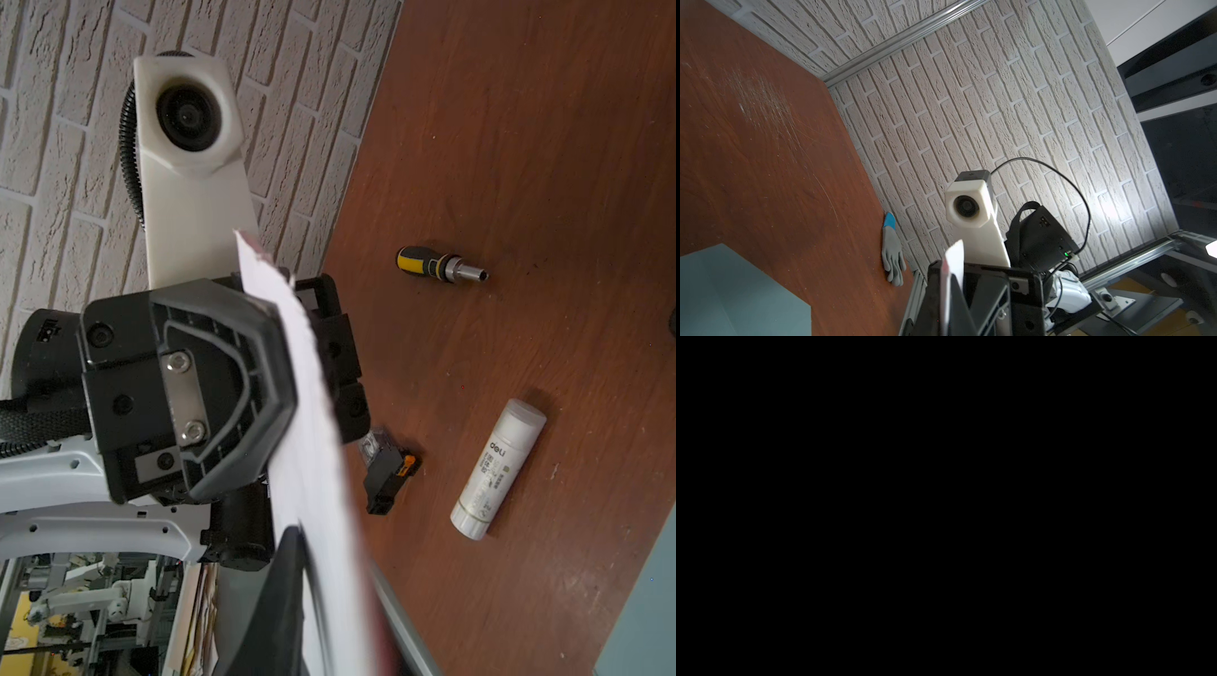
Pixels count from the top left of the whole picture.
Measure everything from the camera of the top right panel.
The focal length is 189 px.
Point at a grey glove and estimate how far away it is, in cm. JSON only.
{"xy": [893, 255], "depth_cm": 54.9}
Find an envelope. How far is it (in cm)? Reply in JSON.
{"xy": [723, 290], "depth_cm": 19.6}
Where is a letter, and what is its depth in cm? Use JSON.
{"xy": [953, 268], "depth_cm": 9.1}
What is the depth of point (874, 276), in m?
0.456
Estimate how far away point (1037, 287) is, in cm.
15.1
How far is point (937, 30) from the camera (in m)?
0.684
